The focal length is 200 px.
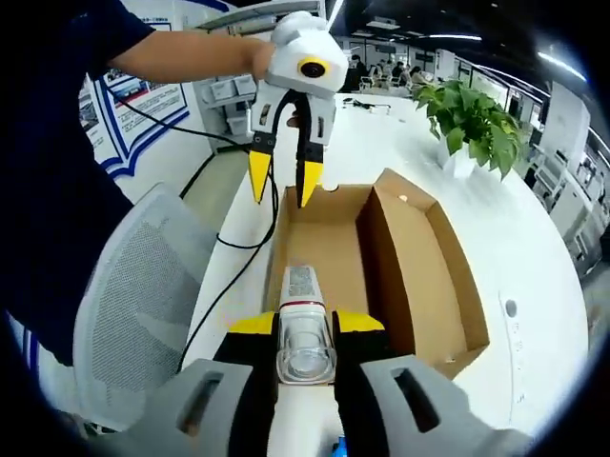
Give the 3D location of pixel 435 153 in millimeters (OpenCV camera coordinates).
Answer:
(474, -261, 591)

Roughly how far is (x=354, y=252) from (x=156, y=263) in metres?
0.34

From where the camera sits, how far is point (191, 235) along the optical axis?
13.50 inches

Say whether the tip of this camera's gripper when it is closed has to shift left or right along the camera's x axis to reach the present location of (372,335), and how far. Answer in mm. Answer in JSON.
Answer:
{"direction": "right", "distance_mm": 17}

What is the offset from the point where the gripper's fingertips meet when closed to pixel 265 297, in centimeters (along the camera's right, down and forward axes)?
(-7.4, 5.8, 16.8)

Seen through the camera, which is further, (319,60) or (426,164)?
(426,164)

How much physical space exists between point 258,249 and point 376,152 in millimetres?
478

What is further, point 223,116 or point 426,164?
point 223,116

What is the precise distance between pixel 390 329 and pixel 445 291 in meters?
0.11

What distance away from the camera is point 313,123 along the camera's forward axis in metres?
0.19

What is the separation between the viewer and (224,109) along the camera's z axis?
7.153ft

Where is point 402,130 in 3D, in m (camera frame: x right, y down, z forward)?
(0.424, -0.412, 0.735)

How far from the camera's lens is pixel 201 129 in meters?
1.94

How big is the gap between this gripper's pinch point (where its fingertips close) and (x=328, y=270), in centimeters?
19.4

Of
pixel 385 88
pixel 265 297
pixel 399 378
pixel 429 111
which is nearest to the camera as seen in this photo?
pixel 399 378

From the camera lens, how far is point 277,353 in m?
0.08

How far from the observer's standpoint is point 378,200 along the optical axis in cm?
30.2

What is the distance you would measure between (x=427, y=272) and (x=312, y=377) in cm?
23.6

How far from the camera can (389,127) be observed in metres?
0.76

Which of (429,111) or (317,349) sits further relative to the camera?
(429,111)

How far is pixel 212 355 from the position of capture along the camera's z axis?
0.748 feet

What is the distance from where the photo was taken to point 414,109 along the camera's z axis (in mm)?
1049

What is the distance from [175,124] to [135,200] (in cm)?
86.5

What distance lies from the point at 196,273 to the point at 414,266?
0.37 meters

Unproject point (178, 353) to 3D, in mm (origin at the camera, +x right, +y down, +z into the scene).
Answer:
(-208, 211, 229)

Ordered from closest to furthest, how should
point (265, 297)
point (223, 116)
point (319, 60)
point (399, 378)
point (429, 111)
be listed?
point (399, 378)
point (319, 60)
point (265, 297)
point (429, 111)
point (223, 116)

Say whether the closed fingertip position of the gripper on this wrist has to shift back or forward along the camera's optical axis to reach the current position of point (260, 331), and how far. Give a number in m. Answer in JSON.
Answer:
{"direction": "back", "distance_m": 0.046}
